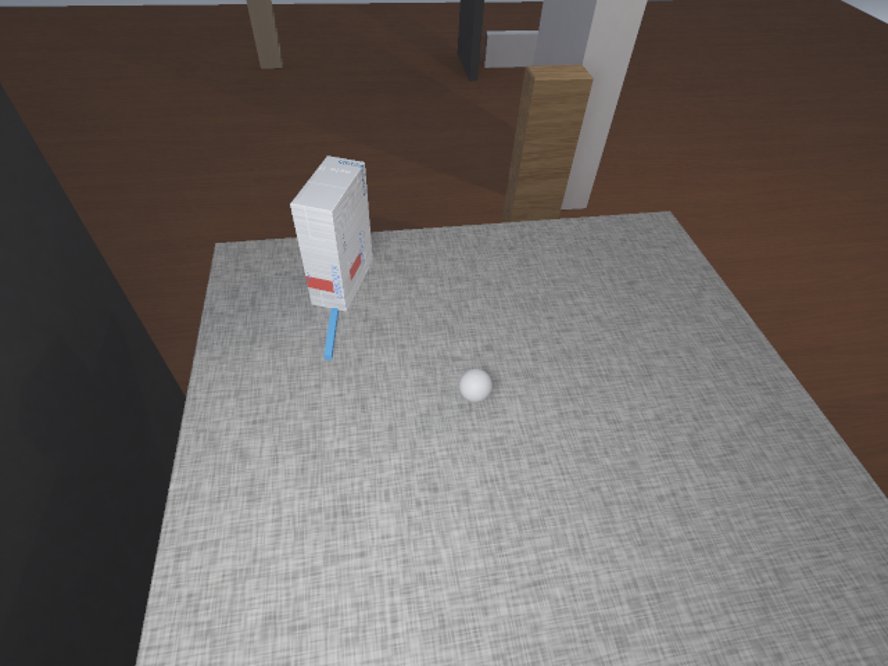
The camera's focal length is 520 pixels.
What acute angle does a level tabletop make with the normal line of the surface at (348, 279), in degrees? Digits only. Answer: 1
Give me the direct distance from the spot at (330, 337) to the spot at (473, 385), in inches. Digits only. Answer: 7.9
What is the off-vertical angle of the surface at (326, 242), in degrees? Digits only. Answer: 0
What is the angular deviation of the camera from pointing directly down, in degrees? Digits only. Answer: 41
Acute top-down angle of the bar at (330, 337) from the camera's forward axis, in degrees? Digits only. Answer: 5
